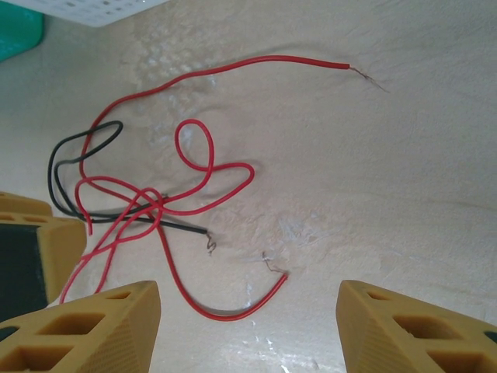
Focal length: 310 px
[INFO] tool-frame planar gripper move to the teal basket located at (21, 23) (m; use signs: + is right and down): [-0.215, -0.079]
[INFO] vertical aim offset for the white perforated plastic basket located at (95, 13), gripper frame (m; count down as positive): -0.085
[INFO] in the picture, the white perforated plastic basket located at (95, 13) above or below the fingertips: above
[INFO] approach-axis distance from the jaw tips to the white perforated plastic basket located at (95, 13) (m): 0.206
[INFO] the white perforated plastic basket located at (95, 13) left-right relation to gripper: left
